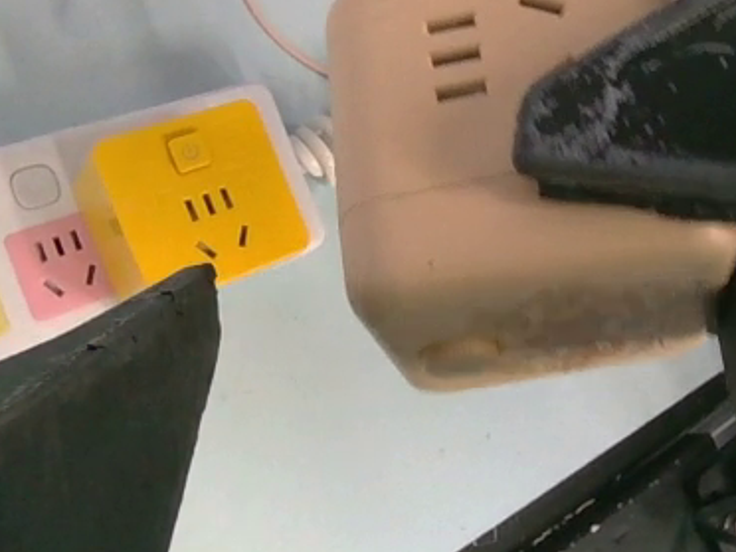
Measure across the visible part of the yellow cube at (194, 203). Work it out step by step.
Real size ≈ 5.9 cm
Endpoints: (166, 119), (220, 282)
Apparent size = sqrt((220 - 166)^2 + (282 - 119)^2) = 172 px
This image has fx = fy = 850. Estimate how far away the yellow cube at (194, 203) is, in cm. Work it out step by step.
Distance from the camera = focal length * real size / apparent size = 850 * 5.9 / 172 = 29.2 cm
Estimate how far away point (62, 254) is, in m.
0.32
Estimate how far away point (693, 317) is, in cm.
13.0
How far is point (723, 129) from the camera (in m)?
0.11
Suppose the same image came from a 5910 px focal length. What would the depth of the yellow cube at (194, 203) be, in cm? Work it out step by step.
Distance from the camera = focal length * real size / apparent size = 5910 * 5.9 / 172 = 202.7 cm
